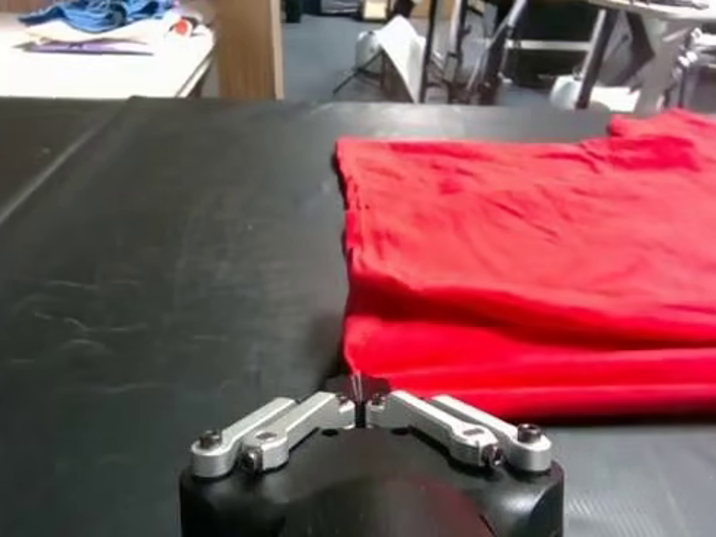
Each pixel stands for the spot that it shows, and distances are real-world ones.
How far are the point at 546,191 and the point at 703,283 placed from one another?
0.444ft

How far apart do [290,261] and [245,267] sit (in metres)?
0.03

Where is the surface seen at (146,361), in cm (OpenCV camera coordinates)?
(-10.8, 4.7, 24.0)

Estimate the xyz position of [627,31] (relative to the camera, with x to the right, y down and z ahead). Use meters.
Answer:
(1.506, -1.324, 2.729)

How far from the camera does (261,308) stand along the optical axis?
10.95 inches

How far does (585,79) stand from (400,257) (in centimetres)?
243.4

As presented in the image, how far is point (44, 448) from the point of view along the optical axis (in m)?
0.20

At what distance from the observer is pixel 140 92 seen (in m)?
0.62

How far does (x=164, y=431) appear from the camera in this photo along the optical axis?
207 millimetres

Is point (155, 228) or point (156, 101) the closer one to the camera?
point (155, 228)

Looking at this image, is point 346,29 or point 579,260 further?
point 346,29

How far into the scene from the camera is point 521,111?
23.68 inches

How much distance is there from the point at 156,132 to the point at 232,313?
0.30 m

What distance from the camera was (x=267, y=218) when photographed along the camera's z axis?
0.36m

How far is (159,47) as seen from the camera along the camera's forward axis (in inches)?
30.40

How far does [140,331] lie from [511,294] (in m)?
0.20

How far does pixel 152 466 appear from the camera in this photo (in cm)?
19.3

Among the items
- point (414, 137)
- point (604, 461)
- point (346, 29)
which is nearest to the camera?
point (604, 461)

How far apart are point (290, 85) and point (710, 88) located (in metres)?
2.71

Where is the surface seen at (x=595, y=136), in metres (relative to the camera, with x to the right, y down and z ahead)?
(0.265, -0.147, 0.545)

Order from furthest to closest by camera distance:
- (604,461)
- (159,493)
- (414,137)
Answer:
(414,137) → (604,461) → (159,493)

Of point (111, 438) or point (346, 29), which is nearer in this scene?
point (111, 438)

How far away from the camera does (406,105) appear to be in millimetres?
594
